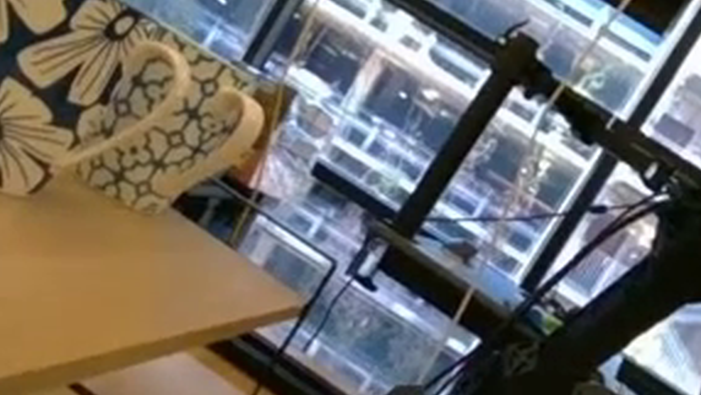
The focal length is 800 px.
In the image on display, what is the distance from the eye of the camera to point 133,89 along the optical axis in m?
0.415

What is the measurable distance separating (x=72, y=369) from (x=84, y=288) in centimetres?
7.1

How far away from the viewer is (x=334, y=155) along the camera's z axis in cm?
352.3

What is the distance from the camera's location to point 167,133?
504 millimetres

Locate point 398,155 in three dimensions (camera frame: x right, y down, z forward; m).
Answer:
(0.218, -0.175, 3.488)

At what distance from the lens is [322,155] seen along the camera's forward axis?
11.581ft

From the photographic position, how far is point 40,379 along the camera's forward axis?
25.6cm

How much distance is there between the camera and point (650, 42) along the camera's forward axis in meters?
3.235

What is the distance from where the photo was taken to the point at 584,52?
3.300m

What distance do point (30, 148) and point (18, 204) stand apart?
2.7cm

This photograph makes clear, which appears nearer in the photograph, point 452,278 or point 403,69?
point 452,278

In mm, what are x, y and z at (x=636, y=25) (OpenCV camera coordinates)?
(1181, -704, 3245)

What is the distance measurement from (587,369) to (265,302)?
32.9cm

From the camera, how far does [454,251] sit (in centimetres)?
149.7

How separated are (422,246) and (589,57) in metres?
2.197

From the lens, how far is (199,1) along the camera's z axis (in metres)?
3.580

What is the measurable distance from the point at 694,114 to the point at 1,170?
128.77 inches

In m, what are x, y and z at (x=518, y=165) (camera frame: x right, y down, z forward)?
(0.704, -0.129, 3.278)

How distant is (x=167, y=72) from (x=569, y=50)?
10.223 ft
